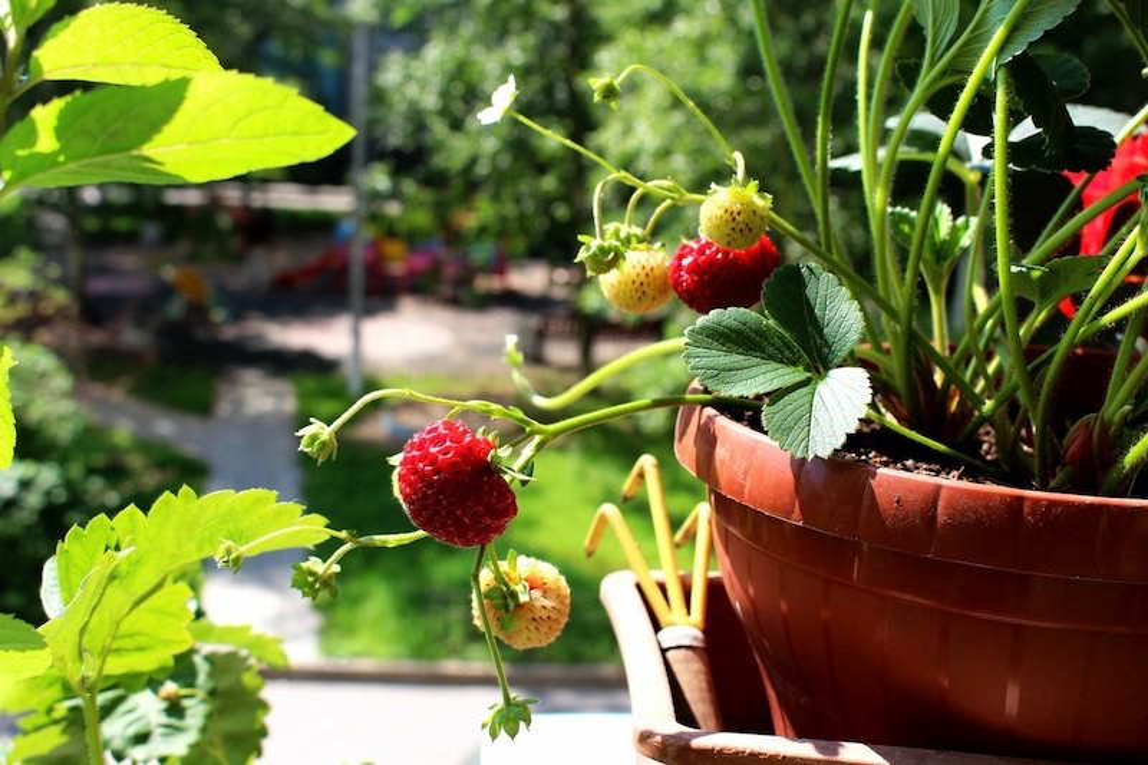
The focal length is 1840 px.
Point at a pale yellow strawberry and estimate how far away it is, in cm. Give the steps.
Pixel: (525, 606)
Opposite edges: (480, 583), (566, 620)
Size in pixels = √((566 - 480)² + (620 - 583)²) = 94 px
Real size ≈ 2.4 cm
Depth = focal length × real size / size in pixels = 1840 × 2.4 / 94 = 47.0 cm
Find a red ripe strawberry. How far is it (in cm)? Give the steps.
Pixel: (454, 485)
Opposite edges: (418, 432), (492, 538)
Size in pixels = √((492 - 418)² + (538 - 432)²) = 129 px
Real size ≈ 3.1 cm
Depth = focal length × real size / size in pixels = 1840 × 3.1 / 129 = 44.2 cm
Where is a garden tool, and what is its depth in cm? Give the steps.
Pixel: (669, 602)
Opposite edges: (634, 464), (712, 728)
Size in pixels = √((712 - 634)² + (728 - 464)²) = 275 px
Real size ≈ 7.9 cm
Depth = focal length × real size / size in pixels = 1840 × 7.9 / 275 = 52.9 cm
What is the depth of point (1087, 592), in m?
0.434
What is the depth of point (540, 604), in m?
0.464
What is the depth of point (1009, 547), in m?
0.429
